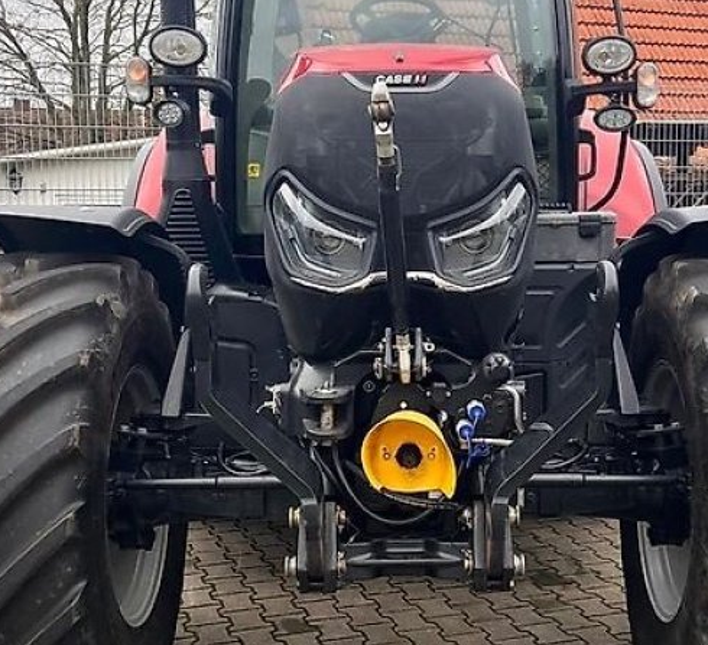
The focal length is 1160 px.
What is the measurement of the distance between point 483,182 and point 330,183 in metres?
0.37

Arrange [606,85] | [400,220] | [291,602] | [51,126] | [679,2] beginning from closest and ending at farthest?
[400,220]
[606,85]
[291,602]
[51,126]
[679,2]

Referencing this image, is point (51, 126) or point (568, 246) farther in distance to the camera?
point (51, 126)

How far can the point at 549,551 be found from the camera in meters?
5.05

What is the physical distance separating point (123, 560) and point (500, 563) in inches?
48.4

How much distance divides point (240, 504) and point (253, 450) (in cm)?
29

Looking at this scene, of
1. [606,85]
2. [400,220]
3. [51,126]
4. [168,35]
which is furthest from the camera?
[51,126]

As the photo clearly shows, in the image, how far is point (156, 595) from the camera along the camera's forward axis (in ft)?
11.7

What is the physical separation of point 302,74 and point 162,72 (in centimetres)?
66

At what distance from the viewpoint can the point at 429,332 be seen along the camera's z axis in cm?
286

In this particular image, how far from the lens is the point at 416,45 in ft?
10.8

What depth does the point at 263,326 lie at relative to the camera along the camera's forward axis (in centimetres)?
333

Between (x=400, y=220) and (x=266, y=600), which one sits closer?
(x=400, y=220)

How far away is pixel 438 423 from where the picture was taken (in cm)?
283

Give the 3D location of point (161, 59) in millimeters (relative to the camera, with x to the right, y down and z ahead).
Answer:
(-523, -714, 3162)

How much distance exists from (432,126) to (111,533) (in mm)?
1416

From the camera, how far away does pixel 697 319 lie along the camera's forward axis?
3.00 meters

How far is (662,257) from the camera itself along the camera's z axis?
3441 millimetres

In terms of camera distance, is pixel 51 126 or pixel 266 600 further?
pixel 51 126

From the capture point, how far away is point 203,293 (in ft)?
9.92

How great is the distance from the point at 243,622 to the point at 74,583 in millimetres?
1411

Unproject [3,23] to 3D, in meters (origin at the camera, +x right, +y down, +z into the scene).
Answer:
(-5.79, -4.95, 19.34)

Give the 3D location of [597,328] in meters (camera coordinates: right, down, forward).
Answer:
(0.63, 0.02, 3.02)
